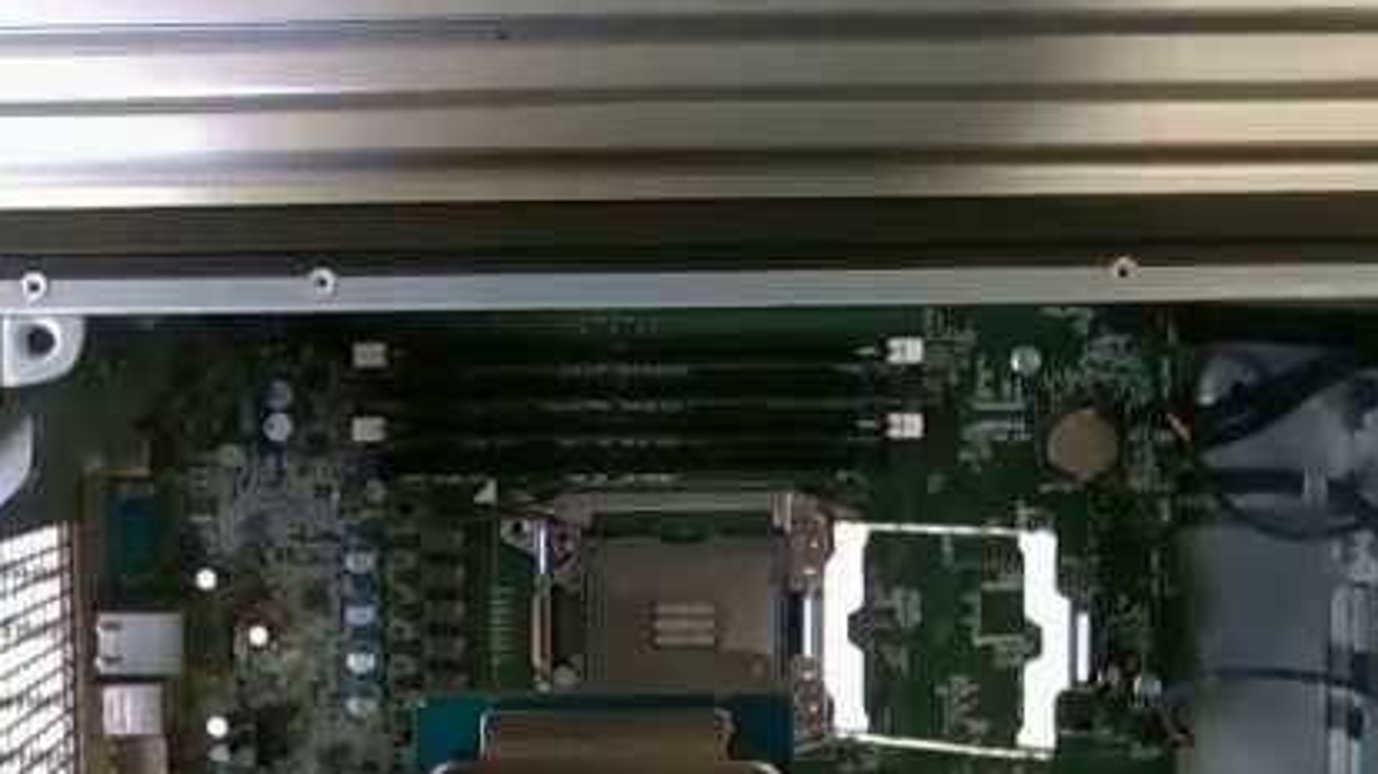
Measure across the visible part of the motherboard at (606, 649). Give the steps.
Real span ≈ 30.4 cm
Edge pixels: (97, 654), (1178, 644)
Span in pixels = √((1178 - 97)² + (654 - 644)²) = 1081 px
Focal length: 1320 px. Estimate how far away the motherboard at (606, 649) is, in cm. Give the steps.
Depth = focal length × real span / span in pixels = 1320 × 30.4 / 1081 = 37.1 cm
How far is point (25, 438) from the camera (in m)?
0.24
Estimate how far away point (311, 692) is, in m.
0.38
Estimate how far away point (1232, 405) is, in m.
0.39
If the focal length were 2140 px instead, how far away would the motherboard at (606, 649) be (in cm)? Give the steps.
Depth = focal length × real span / span in pixels = 2140 × 30.4 / 1081 = 60.2 cm
